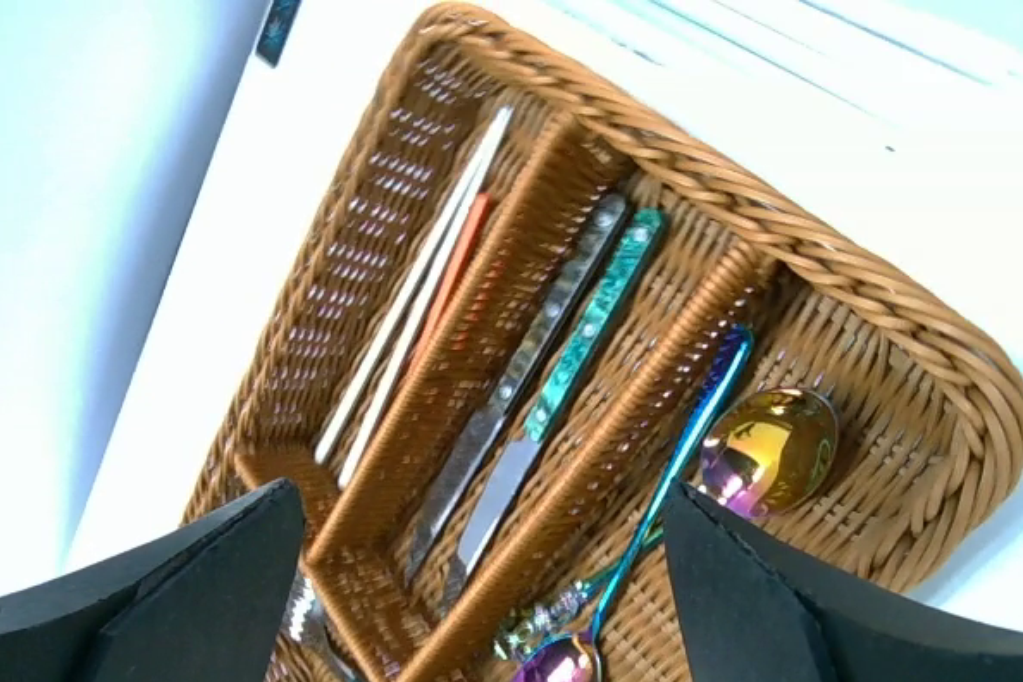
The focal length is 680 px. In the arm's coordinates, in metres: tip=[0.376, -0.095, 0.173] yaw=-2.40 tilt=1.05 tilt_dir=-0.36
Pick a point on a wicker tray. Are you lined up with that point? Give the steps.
Wicker tray: at (923, 329)
Spot straight below the gripper: (708, 468)
Error right in the picture ≈ 0.072 m
Error up in the picture ≈ 0.044 m
Picture right, in the arm's axes = (cos(yaw), sin(yaw)) = (cos(-2.40), sin(-2.40)) = (-0.737, -0.675)
Picture up, in the arm's axes = (-sin(yaw), cos(yaw)) = (0.675, -0.737)
Move = error right · picture right + error up · picture up = 0.072 · (-0.737, -0.675) + 0.044 · (0.675, -0.737) = (-0.023, -0.081) m
New position = tip + move = (0.376, -0.095) + (-0.023, -0.081) = (0.353, -0.176) m
Length of the move = √((-0.023)² + (-0.081)²) = 0.084 m
Lined up (within 0.02 m)? 0.084 ≥ 0.02, so no
